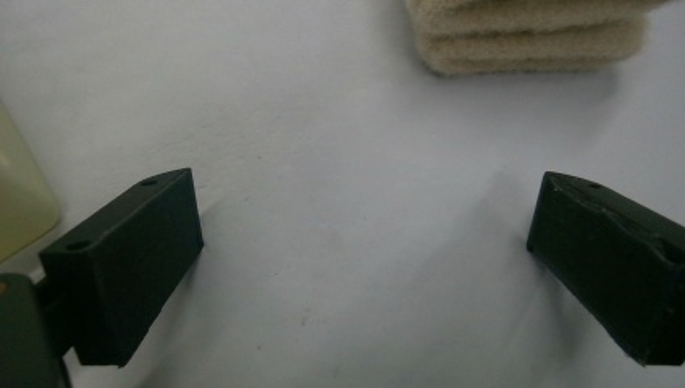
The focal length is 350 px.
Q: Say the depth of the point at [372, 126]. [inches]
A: 4.5 inches.
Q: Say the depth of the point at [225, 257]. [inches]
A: 3.7 inches.
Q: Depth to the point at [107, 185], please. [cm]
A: 10.3 centimetres.
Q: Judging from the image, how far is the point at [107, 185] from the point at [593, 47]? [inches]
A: 6.2 inches.
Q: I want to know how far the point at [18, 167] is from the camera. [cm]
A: 9.0 centimetres.
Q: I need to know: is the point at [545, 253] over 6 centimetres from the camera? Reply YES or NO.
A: YES.
